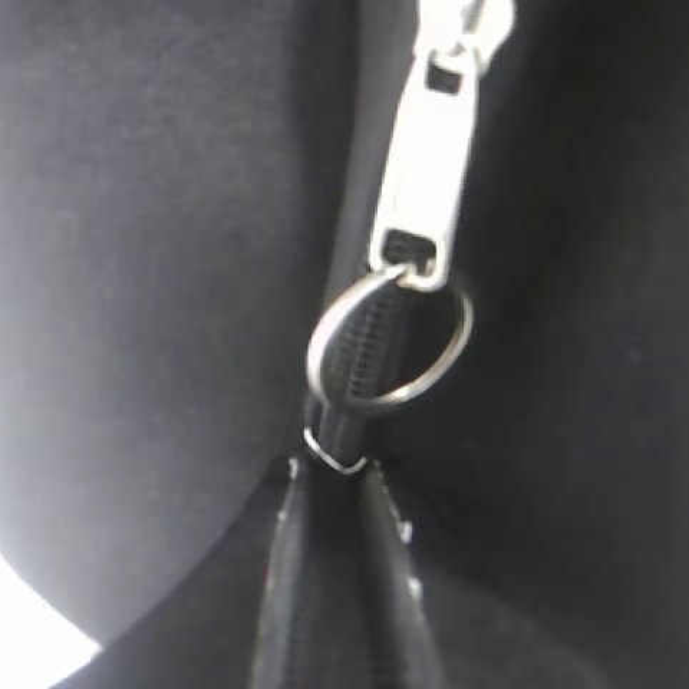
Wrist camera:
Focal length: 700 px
Euclidean distance to the zipper @ 355,388 from fingertips	2.8cm
